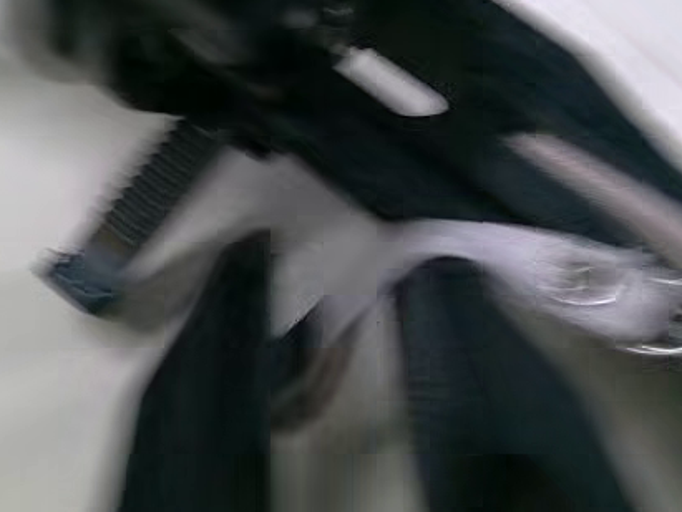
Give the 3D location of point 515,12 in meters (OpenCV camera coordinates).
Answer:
(0.026, -0.036, 0.098)

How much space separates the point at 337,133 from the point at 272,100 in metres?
0.011

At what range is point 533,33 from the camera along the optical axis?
9.7 centimetres

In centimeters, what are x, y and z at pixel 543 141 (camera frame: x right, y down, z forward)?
(2.8, -1.6, 9.3)

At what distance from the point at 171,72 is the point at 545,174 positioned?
5.4 cm

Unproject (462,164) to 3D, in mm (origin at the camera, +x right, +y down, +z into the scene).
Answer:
(17, -13, 95)

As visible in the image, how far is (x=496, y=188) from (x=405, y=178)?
1.2 cm

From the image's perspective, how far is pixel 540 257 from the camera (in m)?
0.090

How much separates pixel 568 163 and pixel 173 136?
6.2 centimetres

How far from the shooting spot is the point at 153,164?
0.112 meters

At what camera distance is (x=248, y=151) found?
112 millimetres

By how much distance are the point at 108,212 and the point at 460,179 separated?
0.063m

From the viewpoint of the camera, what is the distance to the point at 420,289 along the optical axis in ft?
0.273

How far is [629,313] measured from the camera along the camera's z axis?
0.294ft

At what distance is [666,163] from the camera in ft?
0.306

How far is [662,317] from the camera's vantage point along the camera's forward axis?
0.090 meters

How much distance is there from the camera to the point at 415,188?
0.308 feet

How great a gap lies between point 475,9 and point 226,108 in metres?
0.041
